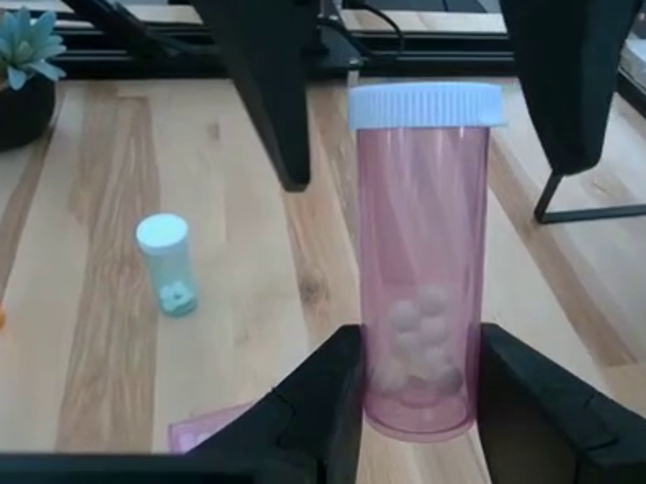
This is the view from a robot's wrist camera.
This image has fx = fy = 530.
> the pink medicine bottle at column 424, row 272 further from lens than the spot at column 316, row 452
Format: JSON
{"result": true}
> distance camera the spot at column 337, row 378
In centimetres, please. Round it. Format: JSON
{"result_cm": 8}
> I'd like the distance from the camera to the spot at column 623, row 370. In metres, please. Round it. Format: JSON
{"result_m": 0.32}
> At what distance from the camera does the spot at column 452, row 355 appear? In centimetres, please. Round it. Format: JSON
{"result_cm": 9}
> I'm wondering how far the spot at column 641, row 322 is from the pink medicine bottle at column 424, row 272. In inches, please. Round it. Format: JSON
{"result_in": 13}
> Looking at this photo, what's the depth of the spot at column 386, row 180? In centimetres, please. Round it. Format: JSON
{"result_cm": 9}
